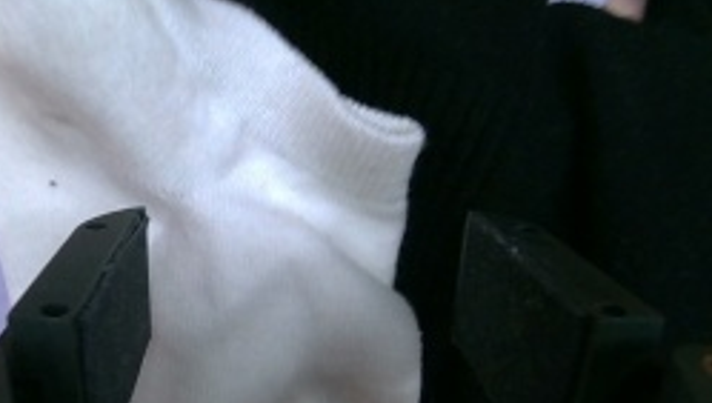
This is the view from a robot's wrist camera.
By my estimate, the spot at x=284, y=32 is 4.4in from the camera.
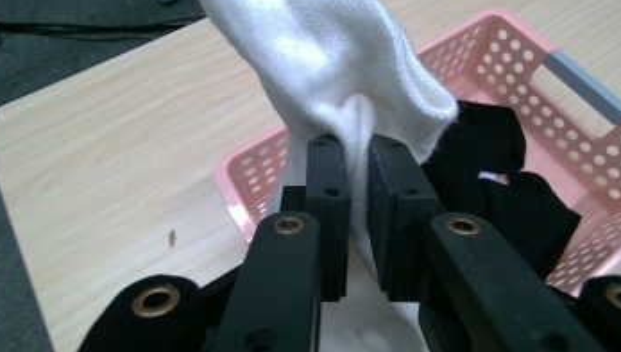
By my estimate, the spot at x=86, y=131 is 15.3in from the camera.
